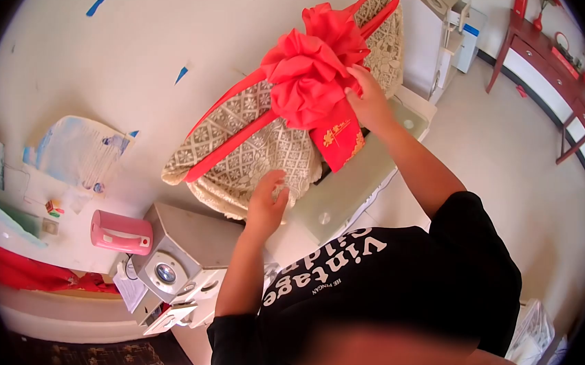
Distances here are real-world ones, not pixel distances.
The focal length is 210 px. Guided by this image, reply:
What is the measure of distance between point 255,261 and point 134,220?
0.534m

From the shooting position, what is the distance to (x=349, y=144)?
2.874 feet

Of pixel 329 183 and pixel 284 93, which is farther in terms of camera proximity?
pixel 329 183

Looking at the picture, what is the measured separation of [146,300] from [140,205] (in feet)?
1.464

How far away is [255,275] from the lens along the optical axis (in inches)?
14.77

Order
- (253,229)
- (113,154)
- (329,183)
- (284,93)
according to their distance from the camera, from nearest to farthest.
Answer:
(253,229)
(284,93)
(113,154)
(329,183)

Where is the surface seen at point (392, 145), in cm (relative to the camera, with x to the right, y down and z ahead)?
(17.7, -6.5, 34.0)

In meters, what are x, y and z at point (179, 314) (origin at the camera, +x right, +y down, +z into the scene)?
(-0.496, 0.584, 0.693)

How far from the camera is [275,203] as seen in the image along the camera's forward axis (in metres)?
0.378

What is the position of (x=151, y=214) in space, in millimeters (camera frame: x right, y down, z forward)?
(-524, 123, 654)

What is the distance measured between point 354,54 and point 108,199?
3.088ft

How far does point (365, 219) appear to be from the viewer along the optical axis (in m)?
1.293

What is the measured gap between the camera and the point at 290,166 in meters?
0.792

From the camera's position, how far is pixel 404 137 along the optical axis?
32.9cm

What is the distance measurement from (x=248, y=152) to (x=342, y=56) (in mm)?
381

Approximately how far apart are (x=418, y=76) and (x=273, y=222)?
1.385m

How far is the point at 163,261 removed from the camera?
0.605 m

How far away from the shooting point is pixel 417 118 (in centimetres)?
91.5

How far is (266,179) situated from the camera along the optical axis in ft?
1.240

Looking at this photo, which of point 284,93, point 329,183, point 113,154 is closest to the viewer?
point 284,93

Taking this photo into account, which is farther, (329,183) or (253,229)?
(329,183)

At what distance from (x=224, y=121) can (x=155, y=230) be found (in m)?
0.481
